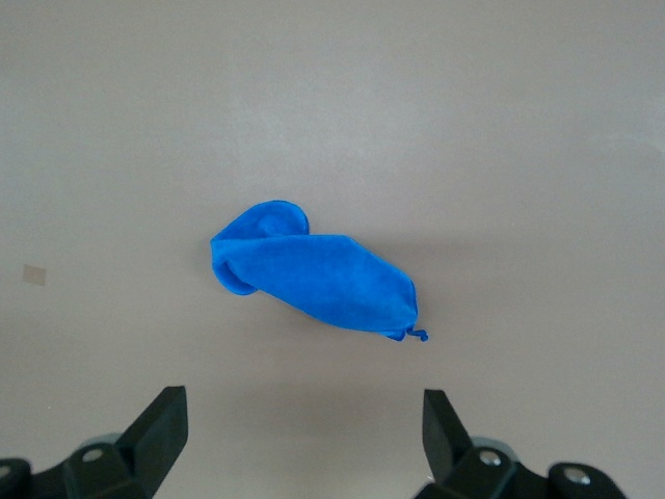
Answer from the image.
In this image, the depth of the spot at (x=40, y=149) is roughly 50.7 cm.
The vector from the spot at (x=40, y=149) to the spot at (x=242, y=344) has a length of 36.1 cm.
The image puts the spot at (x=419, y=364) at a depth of 55.8 cm.
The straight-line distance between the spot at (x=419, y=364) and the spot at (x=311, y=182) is 28.9 cm.
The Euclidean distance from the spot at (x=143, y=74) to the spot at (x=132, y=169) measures 11.8 cm.
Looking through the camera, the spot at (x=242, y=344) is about 55.2 cm away.
